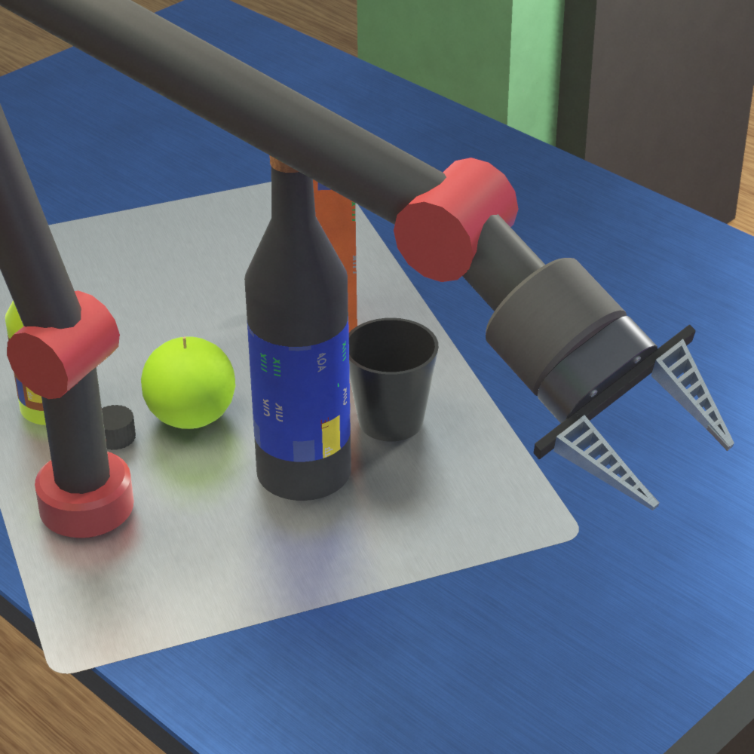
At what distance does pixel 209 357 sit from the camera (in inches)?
55.70

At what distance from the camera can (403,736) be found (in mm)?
1184

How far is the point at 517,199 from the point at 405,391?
40.3 cm

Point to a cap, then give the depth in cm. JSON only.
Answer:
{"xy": [118, 427], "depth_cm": 141.6}

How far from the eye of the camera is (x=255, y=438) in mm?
1369

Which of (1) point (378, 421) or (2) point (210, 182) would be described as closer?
(1) point (378, 421)

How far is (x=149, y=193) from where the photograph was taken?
5.719 feet

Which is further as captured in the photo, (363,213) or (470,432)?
(363,213)

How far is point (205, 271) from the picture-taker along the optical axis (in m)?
1.63

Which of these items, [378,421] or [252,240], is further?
[252,240]

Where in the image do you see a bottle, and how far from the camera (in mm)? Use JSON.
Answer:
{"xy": [298, 347], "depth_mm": 1284}

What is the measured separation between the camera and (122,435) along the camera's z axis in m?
1.42

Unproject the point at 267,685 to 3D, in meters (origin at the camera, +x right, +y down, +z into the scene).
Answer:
(-0.077, 0.215, 1.221)

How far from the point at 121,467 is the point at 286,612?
18.4cm

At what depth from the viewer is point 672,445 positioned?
142.7 centimetres

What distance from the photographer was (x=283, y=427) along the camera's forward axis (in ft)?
4.37

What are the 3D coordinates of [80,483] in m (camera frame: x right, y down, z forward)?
(-0.224, 0.081, 1.324)

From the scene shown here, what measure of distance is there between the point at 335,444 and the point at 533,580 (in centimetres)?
18.6

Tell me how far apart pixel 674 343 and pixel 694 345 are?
19.47 inches
